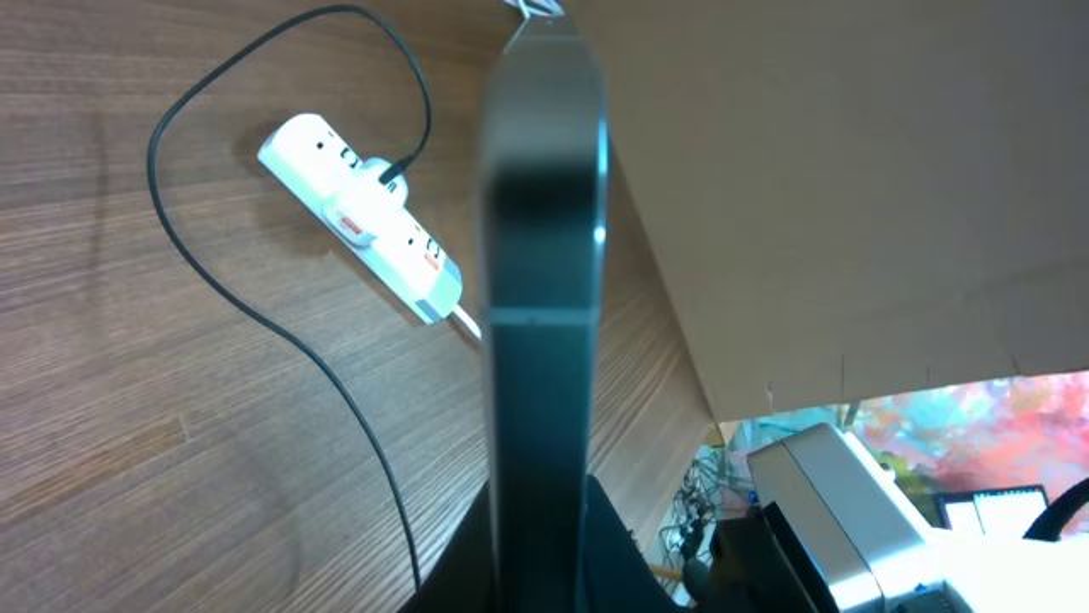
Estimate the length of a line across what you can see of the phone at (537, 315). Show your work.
Physical size: about 1.0 cm
Endpoints: (484, 315), (598, 315)
Size in pixels = 598 - 484 = 114 px
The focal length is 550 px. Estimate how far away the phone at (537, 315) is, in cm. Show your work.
Depth = focal length * physical size / size in pixels = 550 * 1.0 / 114 = 4.8 cm
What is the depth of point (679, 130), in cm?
85.2
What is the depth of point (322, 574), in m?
0.386
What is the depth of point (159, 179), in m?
0.366
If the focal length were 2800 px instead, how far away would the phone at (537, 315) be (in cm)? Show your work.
Depth = focal length * physical size / size in pixels = 2800 * 1.0 / 114 = 24.6 cm
